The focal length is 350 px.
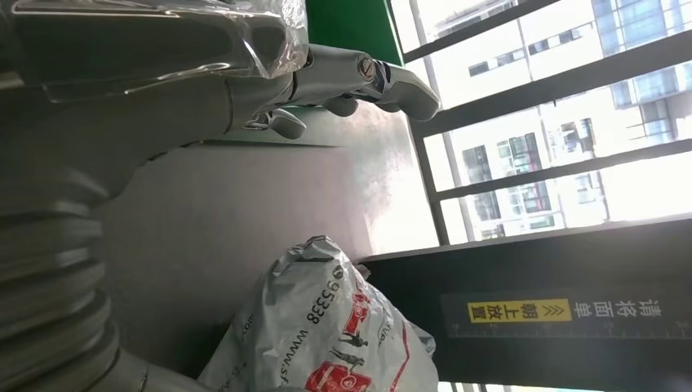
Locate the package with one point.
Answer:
(339, 335)

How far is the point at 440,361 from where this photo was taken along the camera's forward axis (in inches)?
15.60
